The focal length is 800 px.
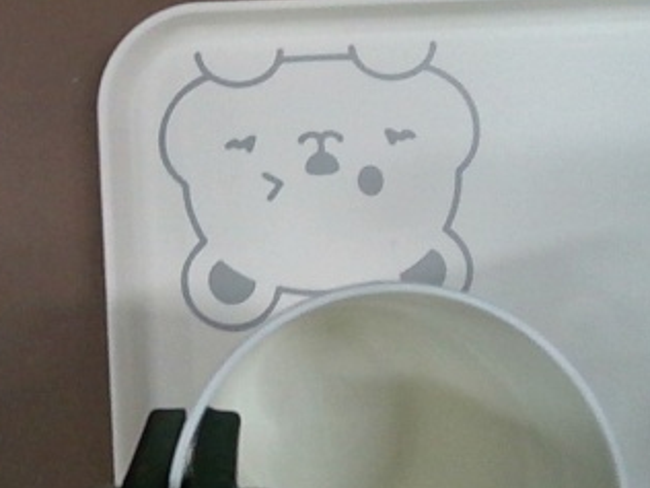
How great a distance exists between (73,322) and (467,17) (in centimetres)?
16.3

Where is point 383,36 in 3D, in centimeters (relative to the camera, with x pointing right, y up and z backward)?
(1.9, 6.8, -26.0)

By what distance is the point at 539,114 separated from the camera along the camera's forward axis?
267mm

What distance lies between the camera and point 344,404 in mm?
227

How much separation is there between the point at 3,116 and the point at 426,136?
139mm

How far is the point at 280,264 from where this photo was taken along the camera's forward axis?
0.260 meters

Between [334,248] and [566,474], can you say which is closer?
[566,474]

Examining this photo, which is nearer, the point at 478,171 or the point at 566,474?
the point at 566,474

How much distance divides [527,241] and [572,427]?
0.098 m

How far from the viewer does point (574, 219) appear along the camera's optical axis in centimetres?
27.0

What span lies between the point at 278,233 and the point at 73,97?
8.1 cm

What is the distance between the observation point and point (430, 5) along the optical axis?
261 millimetres

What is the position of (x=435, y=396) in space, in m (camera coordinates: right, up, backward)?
(0.029, -0.041, -0.223)

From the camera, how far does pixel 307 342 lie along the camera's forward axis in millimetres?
228

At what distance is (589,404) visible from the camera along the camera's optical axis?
6.86 inches

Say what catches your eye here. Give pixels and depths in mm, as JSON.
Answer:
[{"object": "tray", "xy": [644, 93], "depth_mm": 271}]

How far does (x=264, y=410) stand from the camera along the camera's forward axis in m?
0.228
